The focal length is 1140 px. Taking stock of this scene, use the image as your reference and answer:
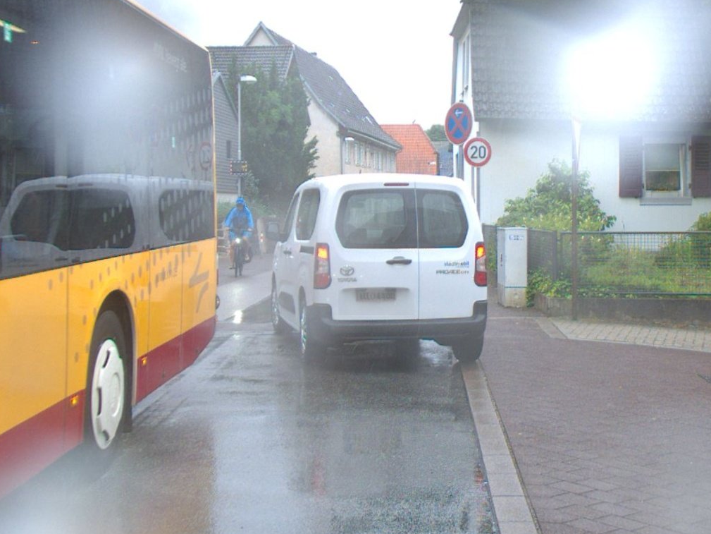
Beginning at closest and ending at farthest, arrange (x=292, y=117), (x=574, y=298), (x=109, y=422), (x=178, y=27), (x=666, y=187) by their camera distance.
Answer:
(x=109, y=422), (x=178, y=27), (x=574, y=298), (x=666, y=187), (x=292, y=117)

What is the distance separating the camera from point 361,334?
34.5 feet

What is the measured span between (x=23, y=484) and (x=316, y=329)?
216 inches

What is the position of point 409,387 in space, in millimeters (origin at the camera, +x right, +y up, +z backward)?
(491, -1050, -10451)

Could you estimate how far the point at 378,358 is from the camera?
10520mm

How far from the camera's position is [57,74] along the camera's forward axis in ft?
32.5

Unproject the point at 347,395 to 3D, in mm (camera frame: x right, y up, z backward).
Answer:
(-68, -1118, -10504)

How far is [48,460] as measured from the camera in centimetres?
554

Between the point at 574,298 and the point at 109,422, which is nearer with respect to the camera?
the point at 109,422

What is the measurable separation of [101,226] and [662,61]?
2092 cm

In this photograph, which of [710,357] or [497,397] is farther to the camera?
[710,357]

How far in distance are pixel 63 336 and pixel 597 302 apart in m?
10.3

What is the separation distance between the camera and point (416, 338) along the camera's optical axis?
34.6 ft

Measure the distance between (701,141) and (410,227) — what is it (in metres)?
15.4

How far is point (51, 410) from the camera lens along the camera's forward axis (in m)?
5.38

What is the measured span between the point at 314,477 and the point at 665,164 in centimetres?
1637

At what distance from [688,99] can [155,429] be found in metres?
19.0

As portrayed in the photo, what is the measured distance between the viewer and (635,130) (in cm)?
2413

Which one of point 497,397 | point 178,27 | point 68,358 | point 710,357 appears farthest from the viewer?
point 710,357

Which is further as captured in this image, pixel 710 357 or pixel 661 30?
pixel 661 30

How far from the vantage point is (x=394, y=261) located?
34.6 ft

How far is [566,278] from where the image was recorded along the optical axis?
598 inches

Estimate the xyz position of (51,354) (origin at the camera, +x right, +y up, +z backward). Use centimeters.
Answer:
(-143, -39, -551)
